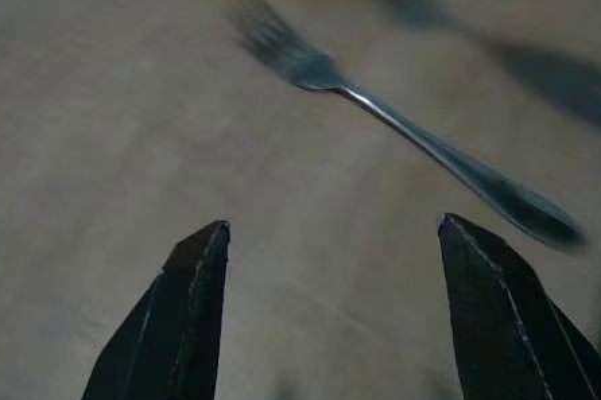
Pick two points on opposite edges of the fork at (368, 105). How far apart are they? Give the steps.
Real size: about 16.9 cm
Opposite edges: (234, 11), (571, 248)
Size in pixels = sqrt((571 - 234)^2 + (248 - 11)^2) = 412 px
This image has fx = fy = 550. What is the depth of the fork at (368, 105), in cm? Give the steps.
Distance from the camera = focal length * real size / size in pixels = 550 * 16.9 / 412 = 22.6 cm
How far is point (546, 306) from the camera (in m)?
0.077
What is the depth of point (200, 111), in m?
0.218
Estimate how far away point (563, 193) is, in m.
0.208
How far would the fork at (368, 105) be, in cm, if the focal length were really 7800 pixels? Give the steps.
Distance from the camera = focal length * real size / size in pixels = 7800 * 16.9 / 412 = 320.0 cm
